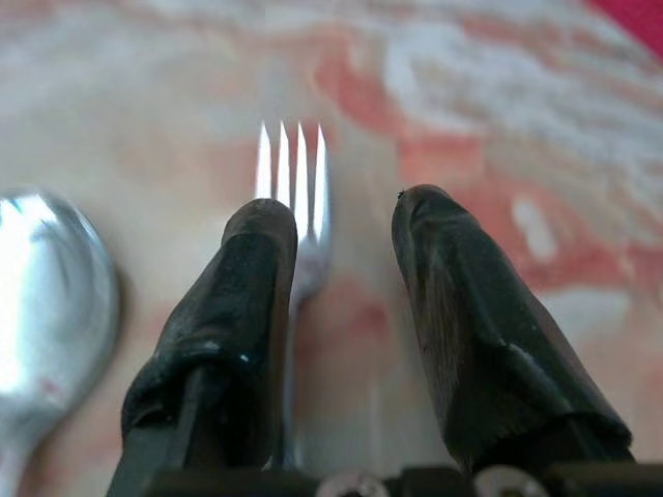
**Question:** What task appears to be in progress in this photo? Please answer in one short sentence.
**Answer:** The gripper appears to be moving into position to pick up cutlery, likely the fork.

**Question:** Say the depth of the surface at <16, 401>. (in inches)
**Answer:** 3.5 inches.

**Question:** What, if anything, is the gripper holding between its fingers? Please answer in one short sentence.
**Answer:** The gripper is holding nothing, as its fingers are apart with no object gripped between them.

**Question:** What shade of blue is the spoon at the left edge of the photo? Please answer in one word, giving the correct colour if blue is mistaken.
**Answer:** Silver

